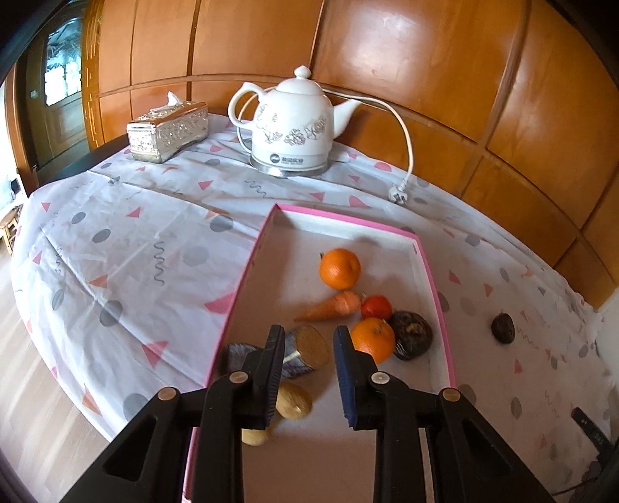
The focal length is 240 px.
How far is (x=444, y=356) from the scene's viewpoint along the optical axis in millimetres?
176

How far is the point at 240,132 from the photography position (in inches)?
16.50

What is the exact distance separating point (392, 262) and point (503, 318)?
179 mm

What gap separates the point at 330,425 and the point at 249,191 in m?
0.315

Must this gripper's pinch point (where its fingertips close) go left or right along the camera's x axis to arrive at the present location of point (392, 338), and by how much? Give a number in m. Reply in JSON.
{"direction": "right", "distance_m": 0.067}

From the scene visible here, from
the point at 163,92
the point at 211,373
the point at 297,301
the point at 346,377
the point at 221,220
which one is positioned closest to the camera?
the point at 346,377

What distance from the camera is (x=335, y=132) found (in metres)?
0.370

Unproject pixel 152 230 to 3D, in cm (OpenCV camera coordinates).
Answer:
(-19.9, -5.0, 25.6)

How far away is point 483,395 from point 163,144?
64.5 cm

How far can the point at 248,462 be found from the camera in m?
0.121

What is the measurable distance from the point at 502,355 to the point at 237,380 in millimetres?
323

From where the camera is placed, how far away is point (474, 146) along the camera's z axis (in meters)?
0.348

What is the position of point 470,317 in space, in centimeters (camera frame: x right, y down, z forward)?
(20.9, 6.1, 24.9)

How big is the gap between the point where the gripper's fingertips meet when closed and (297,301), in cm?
8.9

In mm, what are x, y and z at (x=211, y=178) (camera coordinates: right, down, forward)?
(-156, -149, 346)

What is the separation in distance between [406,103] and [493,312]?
405 millimetres

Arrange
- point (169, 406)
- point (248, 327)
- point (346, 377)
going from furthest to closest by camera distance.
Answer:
point (248, 327) → point (346, 377) → point (169, 406)

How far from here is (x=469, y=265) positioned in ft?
1.045

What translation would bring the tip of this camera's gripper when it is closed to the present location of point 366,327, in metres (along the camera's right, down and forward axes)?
(0.046, 0.010, 0.044)

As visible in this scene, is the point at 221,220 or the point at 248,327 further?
the point at 221,220

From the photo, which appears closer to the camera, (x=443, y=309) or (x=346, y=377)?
(x=346, y=377)

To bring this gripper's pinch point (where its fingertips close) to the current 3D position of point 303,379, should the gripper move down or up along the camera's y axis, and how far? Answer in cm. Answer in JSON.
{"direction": "down", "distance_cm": 5.1}

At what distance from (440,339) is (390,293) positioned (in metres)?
0.077

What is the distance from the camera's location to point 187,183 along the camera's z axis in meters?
0.334

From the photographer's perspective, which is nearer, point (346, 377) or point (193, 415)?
point (193, 415)

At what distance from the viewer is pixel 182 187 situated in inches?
12.84

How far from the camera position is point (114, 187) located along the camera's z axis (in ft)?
1.028
